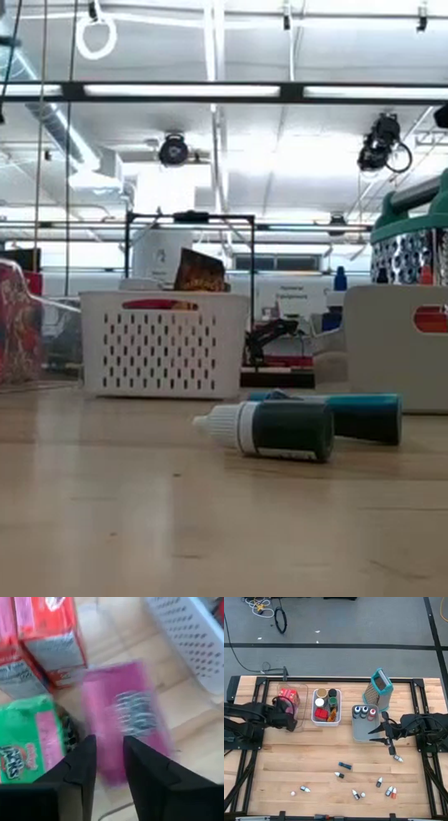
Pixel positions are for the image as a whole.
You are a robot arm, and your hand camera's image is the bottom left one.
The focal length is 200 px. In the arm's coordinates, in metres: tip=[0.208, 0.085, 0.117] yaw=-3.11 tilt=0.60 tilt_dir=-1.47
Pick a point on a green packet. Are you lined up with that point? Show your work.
Green packet: pixel (26, 746)
Going straight down, the gripper lands at: (107, 755)
Error right in the picture ≈ -0.049 m
Error up in the picture ≈ 0.001 m
Picture right, in the arm's axes = (cos(yaw), sin(yaw)) = (cos(-3.11), sin(-3.11)) = (-1.000, -0.032)
Picture up, in the arm's axes = (-sin(yaw), cos(yaw)) = (0.032, -1.000)
Move = error right × picture right + error up × picture up = -0.049 × (-1.000, -0.032) + 0.001 × (0.032, -1.000) = (0.049, 0.001) m
New position = tip + move = (0.208, 0.085) + (0.049, 0.001) = (0.257, 0.086) m
Length of the move = √(0.049² + 0.001²) = 0.049 m
Lined up (within 0.02 m)? 0.049 ≥ 0.02, so no
